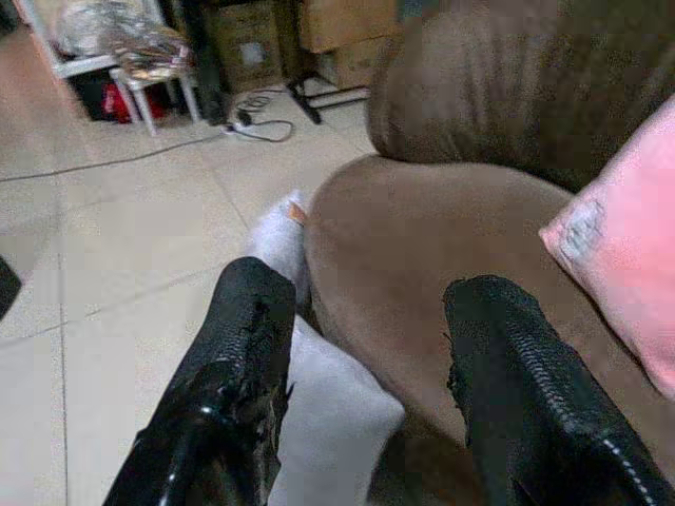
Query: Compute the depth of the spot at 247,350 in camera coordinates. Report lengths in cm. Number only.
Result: 7.4
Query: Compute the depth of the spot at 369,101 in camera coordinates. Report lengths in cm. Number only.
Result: 88.0
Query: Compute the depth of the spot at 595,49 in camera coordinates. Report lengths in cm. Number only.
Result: 71.0
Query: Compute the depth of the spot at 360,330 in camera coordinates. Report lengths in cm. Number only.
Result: 58.7
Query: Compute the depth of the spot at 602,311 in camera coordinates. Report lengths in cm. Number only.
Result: 54.5
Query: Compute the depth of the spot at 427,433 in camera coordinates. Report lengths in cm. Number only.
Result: 51.2
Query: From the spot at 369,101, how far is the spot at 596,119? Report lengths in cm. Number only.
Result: 41.0
